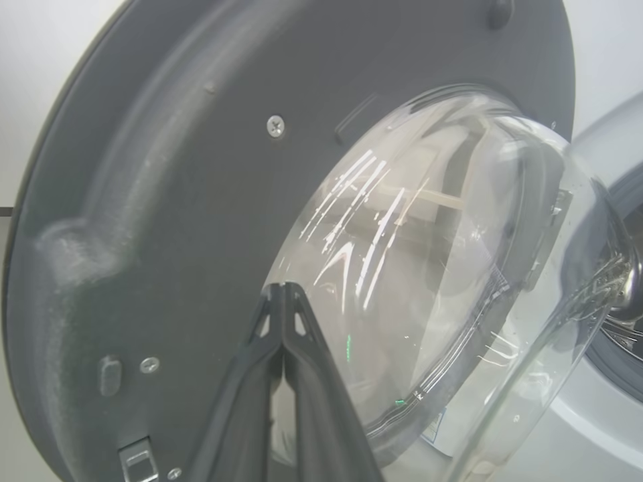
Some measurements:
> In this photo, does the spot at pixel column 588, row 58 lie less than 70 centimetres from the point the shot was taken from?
Yes
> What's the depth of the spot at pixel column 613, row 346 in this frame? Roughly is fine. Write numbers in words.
Forty centimetres
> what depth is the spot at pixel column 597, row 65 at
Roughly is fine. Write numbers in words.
Thirty-one centimetres
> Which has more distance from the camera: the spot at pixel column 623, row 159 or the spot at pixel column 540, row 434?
The spot at pixel column 540, row 434
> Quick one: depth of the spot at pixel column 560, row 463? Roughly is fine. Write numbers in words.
Forty-eight centimetres
